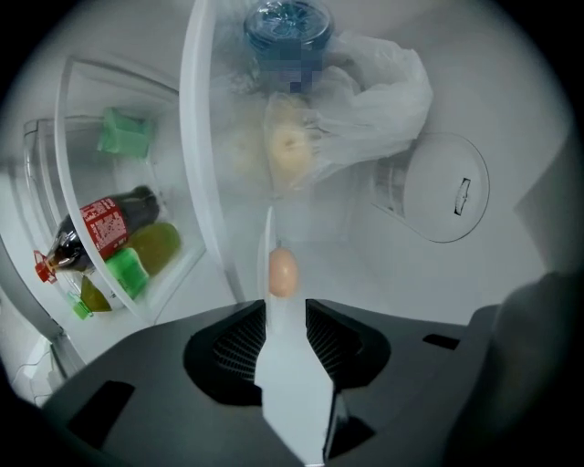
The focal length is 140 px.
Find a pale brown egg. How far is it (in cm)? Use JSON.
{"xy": [283, 273], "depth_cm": 13.2}
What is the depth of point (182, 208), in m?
0.321
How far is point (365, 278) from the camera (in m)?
0.253
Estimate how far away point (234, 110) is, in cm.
22.8
